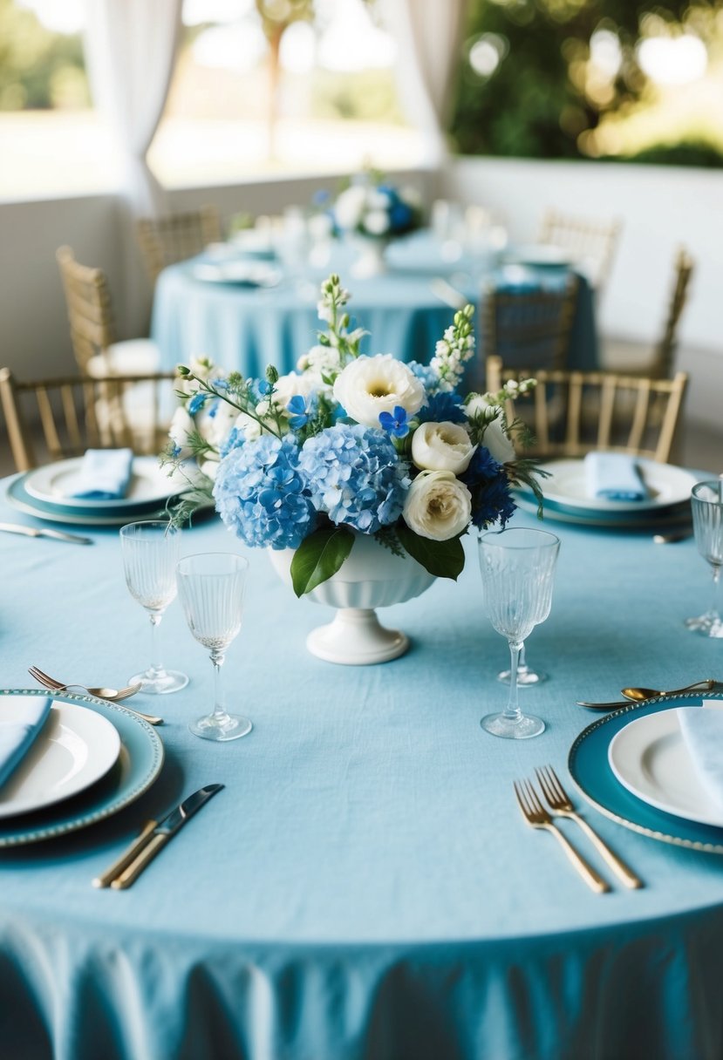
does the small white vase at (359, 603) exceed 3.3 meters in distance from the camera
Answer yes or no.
no

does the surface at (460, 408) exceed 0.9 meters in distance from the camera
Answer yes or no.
yes

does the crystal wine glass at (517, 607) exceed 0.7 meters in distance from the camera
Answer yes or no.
yes

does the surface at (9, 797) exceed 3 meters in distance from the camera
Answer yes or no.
no

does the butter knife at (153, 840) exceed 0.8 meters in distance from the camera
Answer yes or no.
yes

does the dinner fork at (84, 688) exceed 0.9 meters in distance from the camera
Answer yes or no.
yes

